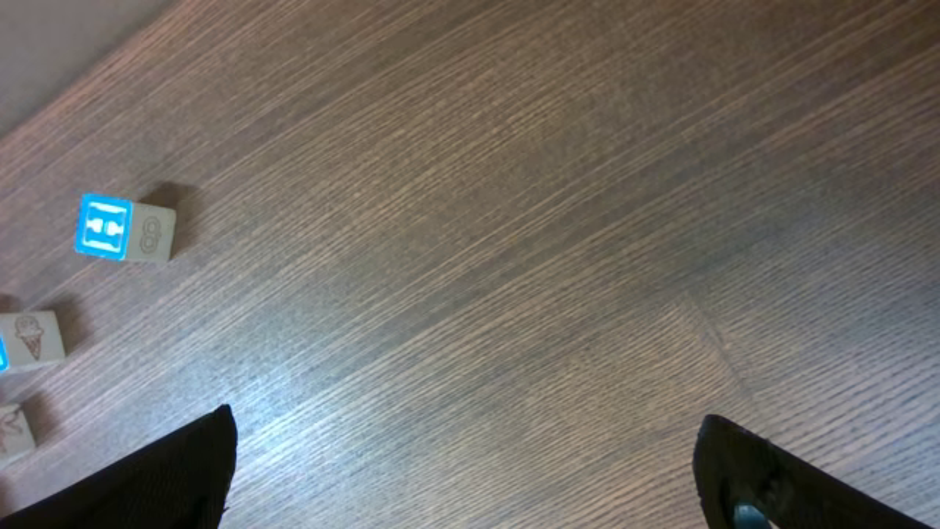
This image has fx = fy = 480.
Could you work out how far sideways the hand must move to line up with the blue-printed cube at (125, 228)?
Left: 17.3 cm.
